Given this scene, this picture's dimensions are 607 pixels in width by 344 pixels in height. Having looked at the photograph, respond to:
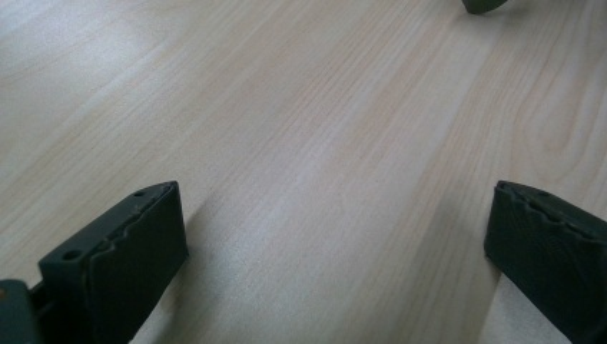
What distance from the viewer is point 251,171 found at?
0.361 feet

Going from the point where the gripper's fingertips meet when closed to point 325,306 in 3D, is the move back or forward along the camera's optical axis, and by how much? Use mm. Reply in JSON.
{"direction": "back", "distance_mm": 24}

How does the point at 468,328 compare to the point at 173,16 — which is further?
the point at 173,16

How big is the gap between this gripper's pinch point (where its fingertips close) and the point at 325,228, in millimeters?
17

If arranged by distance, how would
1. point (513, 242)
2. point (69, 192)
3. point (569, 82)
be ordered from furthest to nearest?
point (569, 82) > point (69, 192) > point (513, 242)

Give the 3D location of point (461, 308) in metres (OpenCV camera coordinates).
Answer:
(0.046, 0.039, 0.089)

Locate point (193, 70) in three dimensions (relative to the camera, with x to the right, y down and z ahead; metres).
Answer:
(-0.047, -0.043, 0.131)

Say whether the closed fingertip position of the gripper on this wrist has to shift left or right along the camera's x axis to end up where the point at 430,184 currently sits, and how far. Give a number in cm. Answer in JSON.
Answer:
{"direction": "right", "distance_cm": 3.4}

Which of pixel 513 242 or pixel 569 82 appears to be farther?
pixel 569 82

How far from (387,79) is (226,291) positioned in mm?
101

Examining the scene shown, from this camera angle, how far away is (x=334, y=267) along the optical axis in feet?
0.311

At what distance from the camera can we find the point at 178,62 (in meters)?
0.134

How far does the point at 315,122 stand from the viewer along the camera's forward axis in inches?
4.71

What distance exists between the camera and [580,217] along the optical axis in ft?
0.214

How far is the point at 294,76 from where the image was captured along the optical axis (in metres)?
0.130

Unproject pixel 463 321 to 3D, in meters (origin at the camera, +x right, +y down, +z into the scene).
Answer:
(0.045, 0.042, 0.088)

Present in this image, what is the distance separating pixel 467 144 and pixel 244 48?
10.1cm

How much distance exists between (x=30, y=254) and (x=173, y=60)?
88 mm

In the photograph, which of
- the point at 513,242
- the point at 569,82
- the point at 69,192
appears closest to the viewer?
the point at 513,242

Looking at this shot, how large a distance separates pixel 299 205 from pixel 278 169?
0.051ft

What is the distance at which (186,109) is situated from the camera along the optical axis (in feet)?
0.400

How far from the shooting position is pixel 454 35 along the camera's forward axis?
0.142m

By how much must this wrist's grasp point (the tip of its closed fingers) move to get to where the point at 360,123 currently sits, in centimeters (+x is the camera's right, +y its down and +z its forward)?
(1.2, -2.6, 0.6)

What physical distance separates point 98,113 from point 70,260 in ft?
0.290

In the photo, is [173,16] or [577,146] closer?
[577,146]

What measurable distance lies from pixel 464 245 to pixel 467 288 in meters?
0.013

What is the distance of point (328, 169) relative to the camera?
110 mm
